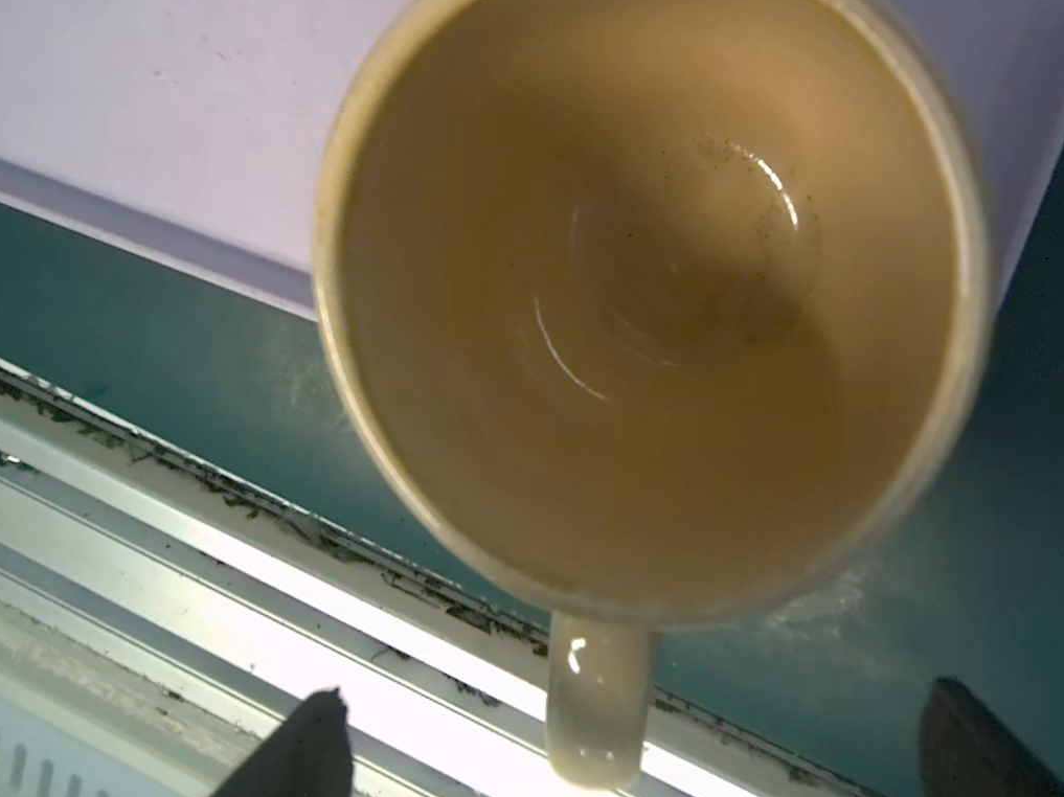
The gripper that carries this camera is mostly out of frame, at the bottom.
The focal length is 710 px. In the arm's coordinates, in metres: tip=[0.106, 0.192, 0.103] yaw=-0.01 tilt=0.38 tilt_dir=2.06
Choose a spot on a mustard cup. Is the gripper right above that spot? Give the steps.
Mustard cup: at (654, 266)
Spot straight below the gripper: (628, 657)
Error right in the picture ~ -0.004 m
Error up in the picture ~ 0.054 m
Picture right, in the arm's axes = (cos(yaw), sin(yaw)) = (cos(-0.01), sin(-0.01)) = (1.000, -0.010)
Picture up, in the arm's axes = (-sin(yaw), cos(yaw)) = (0.010, 1.000)
Move = error right * picture right + error up * picture up = -0.004 * (1.000, -0.010) + 0.054 * (0.010, 1.000) = (-0.003, 0.054) m
Target = tip + move = (0.106, 0.192) + (-0.003, 0.054) = (0.103, 0.246) m
Distance to move = sqrt((-0.003)**2 + 0.054**2) = 0.054 m
Lined up (within 0.02 m)? 0.054 >= 0.02, so no
